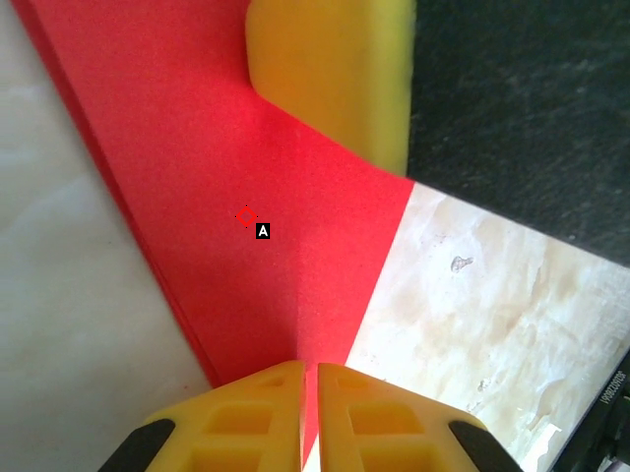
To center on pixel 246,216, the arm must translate left.
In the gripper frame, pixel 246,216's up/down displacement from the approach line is 41mm up.
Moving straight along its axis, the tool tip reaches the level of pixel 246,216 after 6mm.
